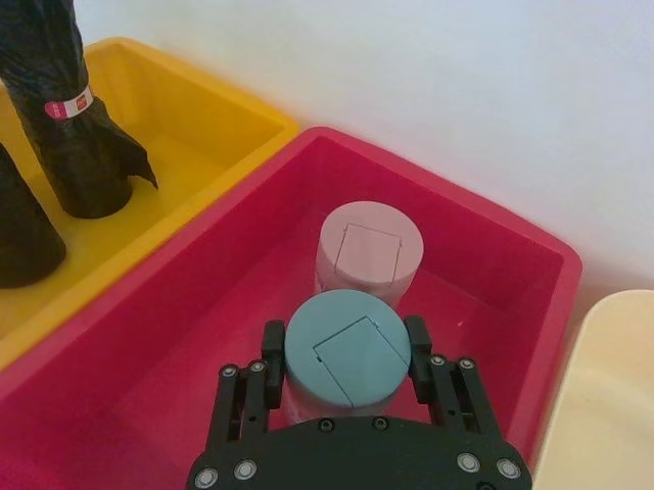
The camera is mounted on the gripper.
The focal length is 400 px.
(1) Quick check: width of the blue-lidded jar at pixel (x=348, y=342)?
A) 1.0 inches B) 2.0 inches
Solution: B) 2.0 inches
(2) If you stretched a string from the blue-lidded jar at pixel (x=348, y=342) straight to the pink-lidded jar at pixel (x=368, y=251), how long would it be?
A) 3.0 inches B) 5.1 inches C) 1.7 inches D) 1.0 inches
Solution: C) 1.7 inches
